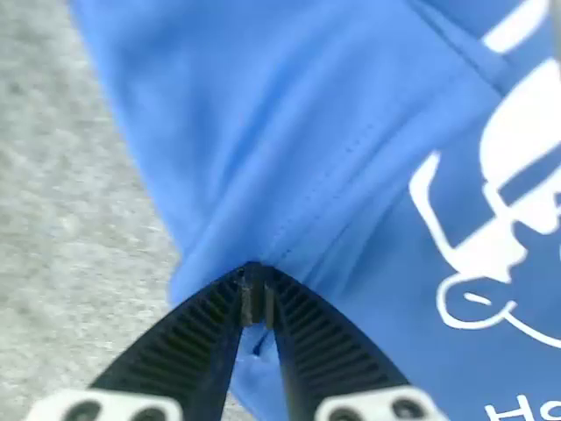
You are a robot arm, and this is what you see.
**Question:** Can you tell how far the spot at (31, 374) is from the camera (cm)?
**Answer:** 19 cm

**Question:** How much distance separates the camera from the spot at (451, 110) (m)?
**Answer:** 0.11 m

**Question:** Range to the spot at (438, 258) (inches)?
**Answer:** 5 in

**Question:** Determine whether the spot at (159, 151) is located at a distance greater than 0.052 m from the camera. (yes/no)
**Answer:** yes

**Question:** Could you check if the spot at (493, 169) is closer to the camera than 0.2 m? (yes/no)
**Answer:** yes

